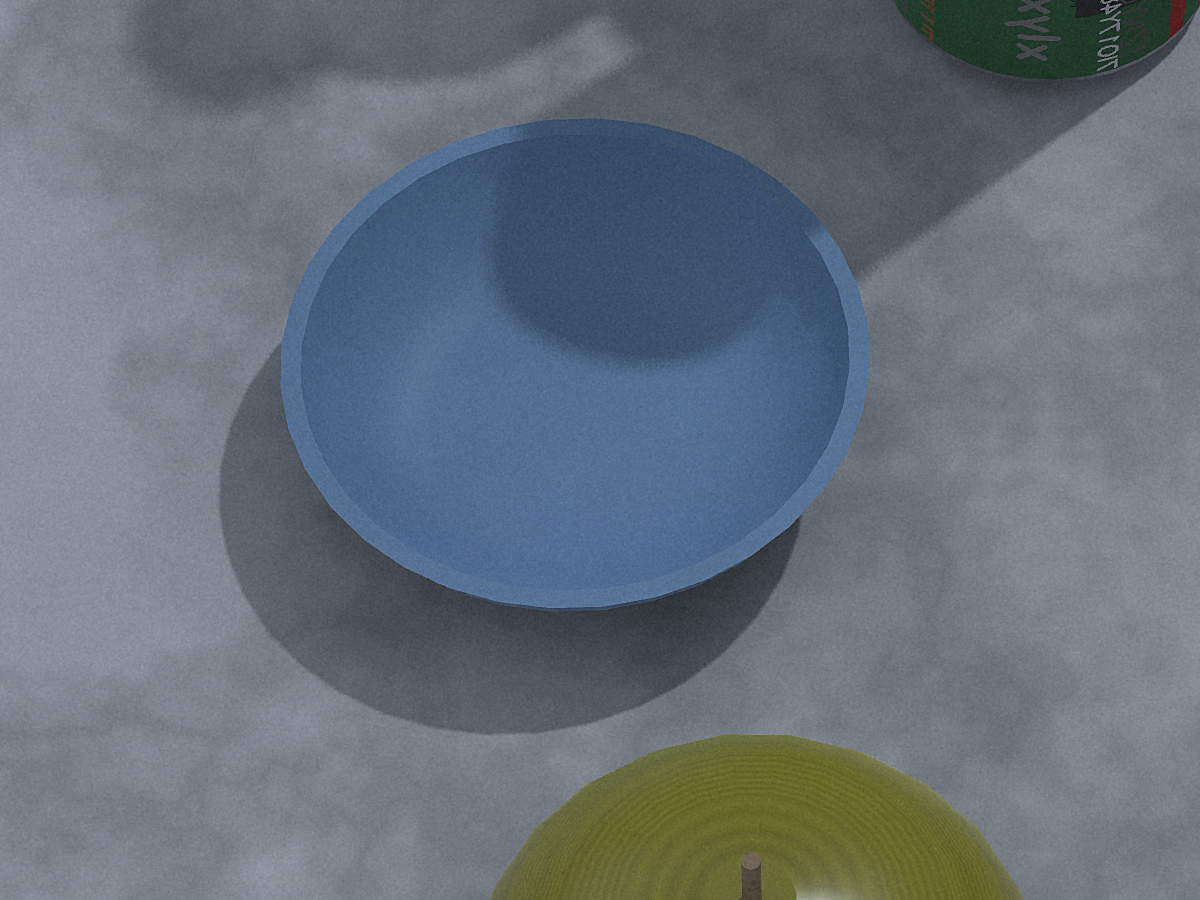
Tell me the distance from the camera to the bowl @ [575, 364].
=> 32.9in
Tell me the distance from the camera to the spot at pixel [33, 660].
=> 32.1in
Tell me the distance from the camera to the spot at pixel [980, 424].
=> 32.7in
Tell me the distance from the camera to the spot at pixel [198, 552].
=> 32.5in
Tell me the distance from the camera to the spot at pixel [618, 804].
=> 28.4in
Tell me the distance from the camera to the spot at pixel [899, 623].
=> 32.0in
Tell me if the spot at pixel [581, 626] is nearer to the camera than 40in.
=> yes
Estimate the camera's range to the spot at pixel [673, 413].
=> 32.7in
